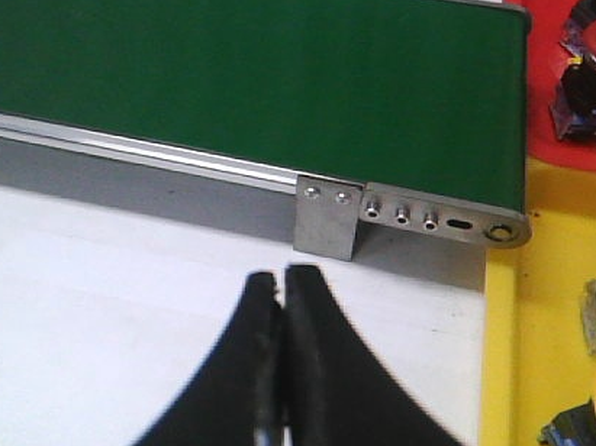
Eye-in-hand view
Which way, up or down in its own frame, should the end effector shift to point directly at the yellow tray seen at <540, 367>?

down

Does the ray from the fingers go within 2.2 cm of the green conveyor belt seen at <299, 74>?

no

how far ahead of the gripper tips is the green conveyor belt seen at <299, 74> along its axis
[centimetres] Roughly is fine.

28 cm

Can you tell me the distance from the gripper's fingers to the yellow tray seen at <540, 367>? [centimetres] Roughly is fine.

29 cm

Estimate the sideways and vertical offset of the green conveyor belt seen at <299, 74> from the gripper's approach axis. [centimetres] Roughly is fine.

right by 1 cm, down by 4 cm

